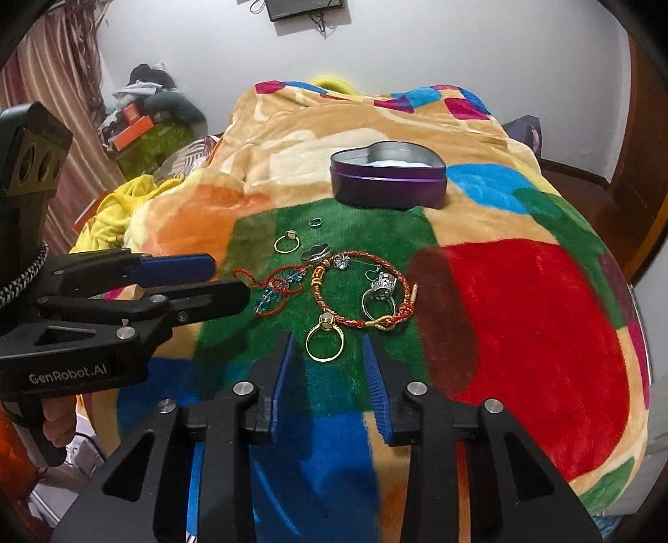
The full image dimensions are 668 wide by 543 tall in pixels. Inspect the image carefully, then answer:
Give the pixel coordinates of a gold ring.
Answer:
(325,343)

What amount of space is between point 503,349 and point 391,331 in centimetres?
6.1

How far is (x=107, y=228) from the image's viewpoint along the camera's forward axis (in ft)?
1.55

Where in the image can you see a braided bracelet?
(361, 293)

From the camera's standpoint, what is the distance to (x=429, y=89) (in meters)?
0.57

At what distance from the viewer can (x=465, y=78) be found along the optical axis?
3.011 ft

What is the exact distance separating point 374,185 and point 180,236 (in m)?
0.15

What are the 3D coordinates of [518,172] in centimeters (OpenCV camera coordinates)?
(22.1, -11.8, 21.6)

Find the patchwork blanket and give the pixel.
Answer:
(522,313)

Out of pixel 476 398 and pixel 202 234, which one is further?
pixel 202 234

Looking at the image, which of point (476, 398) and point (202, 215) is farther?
point (202, 215)

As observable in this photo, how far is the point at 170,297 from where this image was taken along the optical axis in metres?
0.10

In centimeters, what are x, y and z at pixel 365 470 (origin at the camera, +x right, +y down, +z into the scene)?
(1.6, 7.7, 8.0)

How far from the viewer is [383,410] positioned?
7.2cm

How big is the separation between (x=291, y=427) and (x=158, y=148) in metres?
1.77

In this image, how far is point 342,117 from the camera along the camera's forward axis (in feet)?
1.11

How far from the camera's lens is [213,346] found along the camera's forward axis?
0.413 ft

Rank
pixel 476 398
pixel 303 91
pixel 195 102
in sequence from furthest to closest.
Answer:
pixel 195 102, pixel 303 91, pixel 476 398

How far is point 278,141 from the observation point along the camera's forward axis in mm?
351

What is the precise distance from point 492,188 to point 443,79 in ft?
4.35
